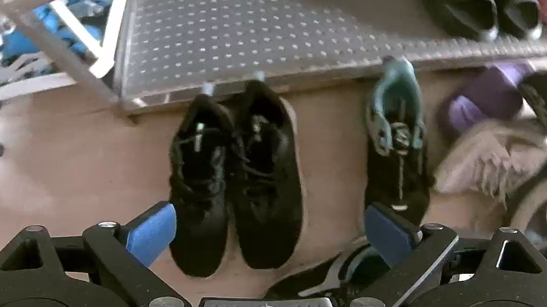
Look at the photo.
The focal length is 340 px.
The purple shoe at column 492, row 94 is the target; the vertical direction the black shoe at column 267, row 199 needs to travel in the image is up.
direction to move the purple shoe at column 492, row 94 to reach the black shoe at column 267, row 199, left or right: left
